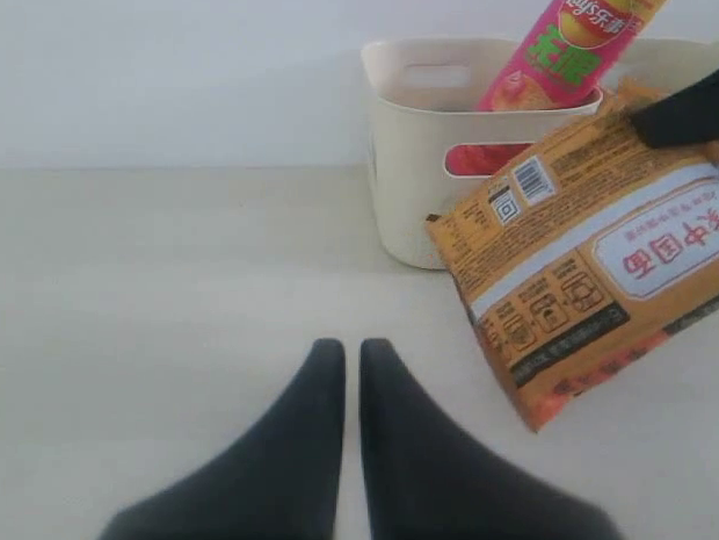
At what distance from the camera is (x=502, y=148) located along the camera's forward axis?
1.465ft

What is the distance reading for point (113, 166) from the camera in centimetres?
66.1

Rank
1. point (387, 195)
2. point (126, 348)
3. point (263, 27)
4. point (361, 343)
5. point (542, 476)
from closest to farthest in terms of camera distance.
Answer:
point (361, 343)
point (542, 476)
point (126, 348)
point (387, 195)
point (263, 27)

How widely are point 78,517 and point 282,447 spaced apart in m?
0.284

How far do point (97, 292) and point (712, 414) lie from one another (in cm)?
44.6

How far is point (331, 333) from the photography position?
42.1cm

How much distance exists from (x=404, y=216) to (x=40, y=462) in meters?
0.296

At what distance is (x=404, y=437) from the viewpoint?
0.249ft

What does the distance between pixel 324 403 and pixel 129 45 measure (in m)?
0.606

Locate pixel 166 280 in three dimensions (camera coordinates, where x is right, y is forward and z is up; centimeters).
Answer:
(-16.0, 47.5, -0.9)

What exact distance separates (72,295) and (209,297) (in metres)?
0.108

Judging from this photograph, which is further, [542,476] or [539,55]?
[539,55]

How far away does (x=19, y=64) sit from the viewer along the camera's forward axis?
1.932 ft

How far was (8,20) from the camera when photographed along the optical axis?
56.4 cm

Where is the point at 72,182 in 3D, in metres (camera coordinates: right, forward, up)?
(-0.316, 0.630, 0.096)

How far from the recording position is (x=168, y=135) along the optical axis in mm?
644

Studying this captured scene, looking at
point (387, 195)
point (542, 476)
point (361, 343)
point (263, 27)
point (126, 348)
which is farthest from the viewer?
point (263, 27)

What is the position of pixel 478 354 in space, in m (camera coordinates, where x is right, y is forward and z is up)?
(0.083, 0.403, -0.059)

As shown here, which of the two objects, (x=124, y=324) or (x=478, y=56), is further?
(x=478, y=56)

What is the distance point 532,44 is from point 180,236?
0.348 m

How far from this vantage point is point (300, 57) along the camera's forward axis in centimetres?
60.5

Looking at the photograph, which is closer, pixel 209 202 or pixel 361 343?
pixel 361 343

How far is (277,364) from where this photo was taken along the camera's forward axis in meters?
0.394
